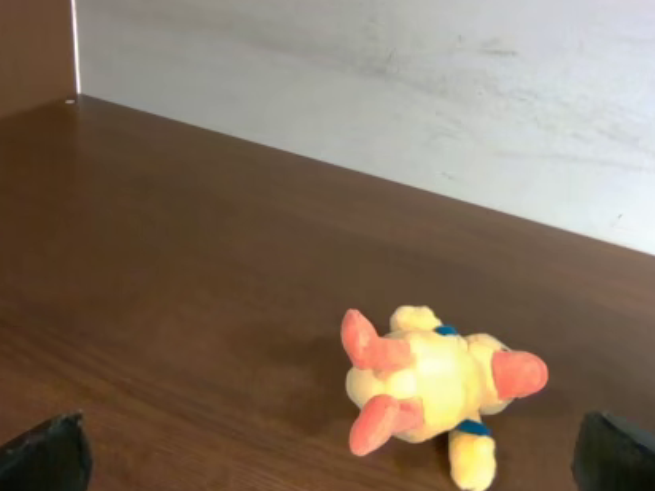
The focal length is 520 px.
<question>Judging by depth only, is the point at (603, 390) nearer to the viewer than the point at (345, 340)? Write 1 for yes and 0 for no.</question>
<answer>0</answer>
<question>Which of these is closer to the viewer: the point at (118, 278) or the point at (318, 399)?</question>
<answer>The point at (318, 399)</answer>
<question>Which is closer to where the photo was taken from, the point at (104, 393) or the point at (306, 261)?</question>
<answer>The point at (104, 393)</answer>
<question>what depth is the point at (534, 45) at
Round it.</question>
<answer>Around 52 centimetres</answer>
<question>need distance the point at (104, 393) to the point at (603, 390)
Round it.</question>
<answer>Around 34 centimetres</answer>
